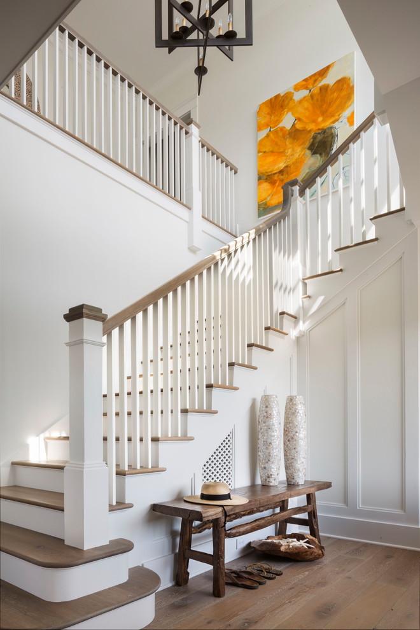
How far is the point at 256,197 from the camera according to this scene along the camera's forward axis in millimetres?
5820

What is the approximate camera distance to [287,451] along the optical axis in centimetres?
331

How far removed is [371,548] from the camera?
3207mm

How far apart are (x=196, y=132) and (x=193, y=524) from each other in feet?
13.0

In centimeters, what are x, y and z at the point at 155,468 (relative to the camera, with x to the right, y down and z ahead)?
(-28, 79, 251)

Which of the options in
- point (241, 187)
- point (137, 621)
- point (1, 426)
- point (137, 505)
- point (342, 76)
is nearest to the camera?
point (137, 621)

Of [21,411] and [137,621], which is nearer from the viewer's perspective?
[137,621]

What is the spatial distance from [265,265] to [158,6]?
187 centimetres

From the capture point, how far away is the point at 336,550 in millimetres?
3168

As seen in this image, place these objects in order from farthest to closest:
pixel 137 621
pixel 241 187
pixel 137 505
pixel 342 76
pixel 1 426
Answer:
pixel 241 187, pixel 342 76, pixel 1 426, pixel 137 505, pixel 137 621

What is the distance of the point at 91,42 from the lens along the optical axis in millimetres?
6598

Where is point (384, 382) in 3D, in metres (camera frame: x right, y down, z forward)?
(1.24, 0.48, 3.47)

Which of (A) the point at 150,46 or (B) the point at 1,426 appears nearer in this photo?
(B) the point at 1,426

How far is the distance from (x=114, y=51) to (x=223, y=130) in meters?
1.97

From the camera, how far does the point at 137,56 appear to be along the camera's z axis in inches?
268

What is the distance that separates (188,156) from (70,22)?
2.84 metres

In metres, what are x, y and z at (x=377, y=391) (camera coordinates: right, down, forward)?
(1.19, 0.54, 3.49)

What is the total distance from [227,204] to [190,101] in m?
1.96

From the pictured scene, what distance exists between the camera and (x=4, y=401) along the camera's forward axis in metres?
3.14

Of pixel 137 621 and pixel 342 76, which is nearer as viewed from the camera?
pixel 137 621

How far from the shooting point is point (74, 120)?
12.8 ft

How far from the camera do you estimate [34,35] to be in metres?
1.73

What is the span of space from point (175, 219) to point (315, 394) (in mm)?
2153
